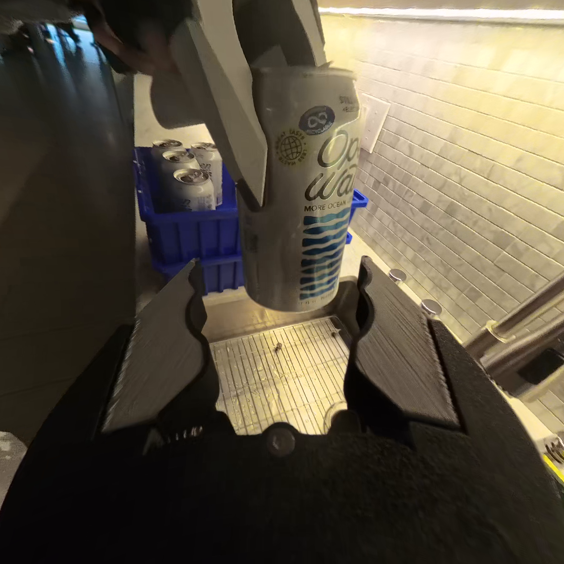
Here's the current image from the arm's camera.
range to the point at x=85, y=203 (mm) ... 2145
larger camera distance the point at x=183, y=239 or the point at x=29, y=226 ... point at x=29, y=226
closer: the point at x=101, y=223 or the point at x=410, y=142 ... point at x=410, y=142
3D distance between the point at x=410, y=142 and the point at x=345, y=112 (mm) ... 600
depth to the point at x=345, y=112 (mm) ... 103
